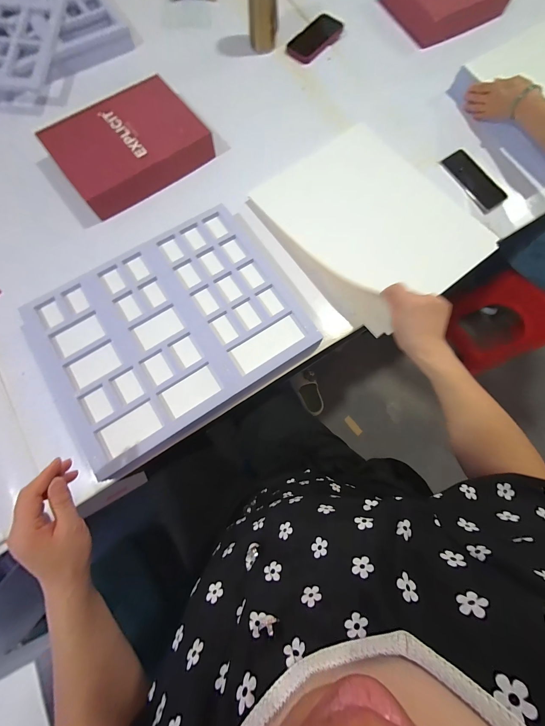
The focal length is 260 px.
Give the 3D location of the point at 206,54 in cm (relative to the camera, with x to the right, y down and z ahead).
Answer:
(-17.4, -81.7, 68.6)

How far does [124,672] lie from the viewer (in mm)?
303

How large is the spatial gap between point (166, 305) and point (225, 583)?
0.419m

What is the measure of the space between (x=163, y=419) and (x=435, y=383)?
422mm

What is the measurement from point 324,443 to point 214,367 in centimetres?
26.6

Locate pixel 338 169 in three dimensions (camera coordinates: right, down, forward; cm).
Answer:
(16.5, -48.2, 64.6)

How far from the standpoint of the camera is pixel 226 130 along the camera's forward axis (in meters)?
0.627

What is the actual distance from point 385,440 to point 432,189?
101.2 cm

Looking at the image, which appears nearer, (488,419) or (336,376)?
(488,419)

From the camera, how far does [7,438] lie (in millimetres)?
460

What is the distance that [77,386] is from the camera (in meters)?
0.439

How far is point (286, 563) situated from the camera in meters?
0.233

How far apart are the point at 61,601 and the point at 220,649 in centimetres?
20.9

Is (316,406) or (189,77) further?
(316,406)

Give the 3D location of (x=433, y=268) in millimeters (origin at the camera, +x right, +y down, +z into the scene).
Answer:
(378, -222, 608)

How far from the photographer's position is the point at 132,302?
0.481 metres

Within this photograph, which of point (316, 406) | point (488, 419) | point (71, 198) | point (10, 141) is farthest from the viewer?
point (316, 406)

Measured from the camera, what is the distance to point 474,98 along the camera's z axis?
0.657 meters

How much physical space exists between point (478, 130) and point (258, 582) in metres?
1.083

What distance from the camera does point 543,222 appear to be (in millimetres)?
819

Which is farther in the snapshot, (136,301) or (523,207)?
(523,207)

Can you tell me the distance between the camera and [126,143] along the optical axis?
0.549 meters

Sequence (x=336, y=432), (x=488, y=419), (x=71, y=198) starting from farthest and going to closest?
(x=336, y=432)
(x=71, y=198)
(x=488, y=419)
